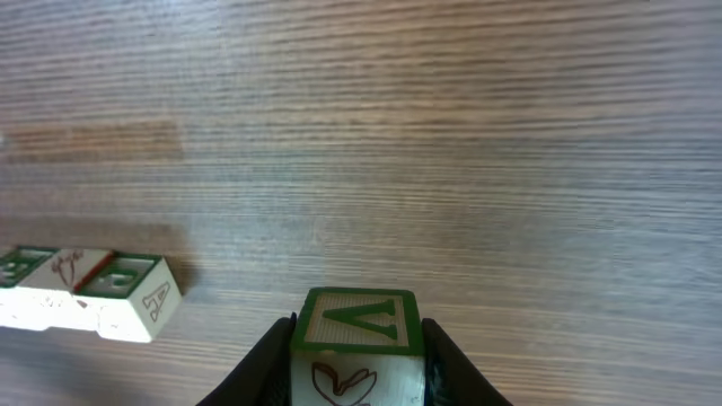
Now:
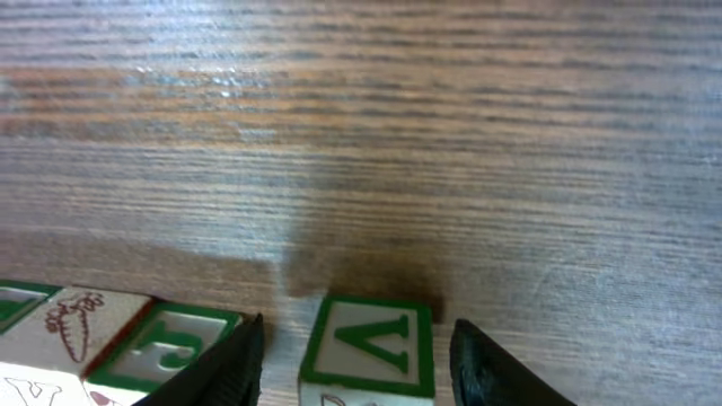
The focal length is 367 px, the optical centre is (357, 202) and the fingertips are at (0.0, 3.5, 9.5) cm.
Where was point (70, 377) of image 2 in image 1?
[65, 293]
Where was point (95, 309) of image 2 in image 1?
[78, 259]
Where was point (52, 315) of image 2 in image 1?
[55, 263]
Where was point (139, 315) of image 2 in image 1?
[103, 260]
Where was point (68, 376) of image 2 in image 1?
[64, 293]
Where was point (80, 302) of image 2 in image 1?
[70, 256]
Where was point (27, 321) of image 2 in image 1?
[41, 268]
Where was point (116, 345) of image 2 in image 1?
[90, 276]
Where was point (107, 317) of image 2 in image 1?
[85, 263]
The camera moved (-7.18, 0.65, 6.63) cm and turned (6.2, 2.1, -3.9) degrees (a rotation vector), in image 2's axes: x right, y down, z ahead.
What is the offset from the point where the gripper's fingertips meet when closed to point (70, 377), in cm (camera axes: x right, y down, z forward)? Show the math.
Same point in image 1: (65, 293)
Lens distortion: small
With the camera's turn undone = (65, 293) rotated by (-6.2, -2.1, 3.9) degrees = (25, 318)
Parallax in y = 318 - 377 = -59 px
Pixels from centre = 318 - 202 = 116 px
Depth = (focal length × move down - pixels from centre × move ahead) / parallax = (367 × 0.65 - 116 × 6.63) / (-59) = (238.55 - 769.08) / (-59) = -530.53 / (-59) = 9.0 cm
Right of the camera = (x - centre x) × depth / focal length = (70 - 357) × 9.0 / 367 = -7.0 cm
Down from the camera = (y - centre y) × depth / focal length = (377 - 202) × 9.0 / 367 = 4.3 cm
From the fingertips = (right, down, depth) - fingertips = (-7.0, 4.3, 9.0) - (0.0, 3.5, 9.5) = (-7.0, 0.8, -0.5) cm
Is that point where the fingertips would close? no
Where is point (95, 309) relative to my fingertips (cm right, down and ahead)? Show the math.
Same point in image 1: (78, 259)
Lens distortion: small
With the camera's turn undone = (78, 259) rotated by (-6.2, -2.1, 3.9) degrees = (45, 282)
Parallax in x = 45 - 95 = -50 px
Pixels from centre = 45 - 357 = -312 px
Depth = (focal length × move right - pixels from centre × move ahead) / parallax = (367 × (-7.18) - (-312) × 6.63) / (-50) = (-2635.06 - (-2068.56)) / (-50) = -566.5 / (-50) = 11.3 cm
Right of the camera ≈ -8.2 cm
Down from the camera ≈ 3.4 cm
From the fingertips = (right, down, depth) - fingertips = (-8.2, 3.4, 11.3) - (0.0, 3.5, 9.5) = (-8.2, -0.1, 1.8) cm
Is that point where the fingertips would close? no
